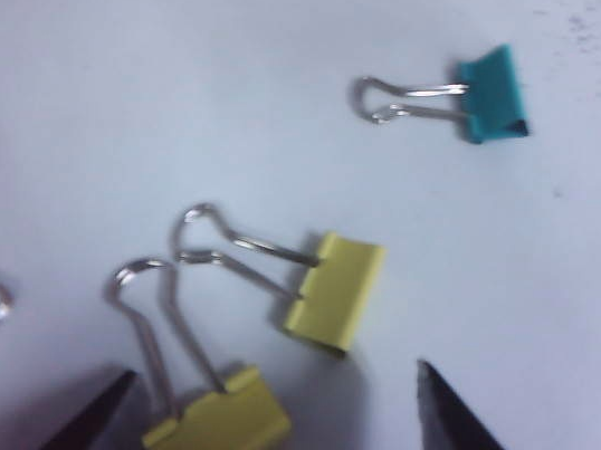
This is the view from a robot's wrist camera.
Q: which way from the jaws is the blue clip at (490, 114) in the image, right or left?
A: Right.
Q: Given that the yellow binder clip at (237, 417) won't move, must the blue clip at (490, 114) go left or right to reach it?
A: Left.
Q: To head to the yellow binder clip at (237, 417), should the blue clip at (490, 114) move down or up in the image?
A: Down.
